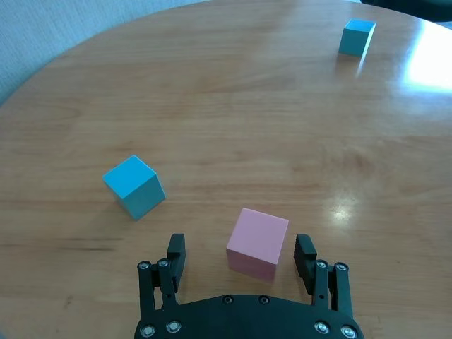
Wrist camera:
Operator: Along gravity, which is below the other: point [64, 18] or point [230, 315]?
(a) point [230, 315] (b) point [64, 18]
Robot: b
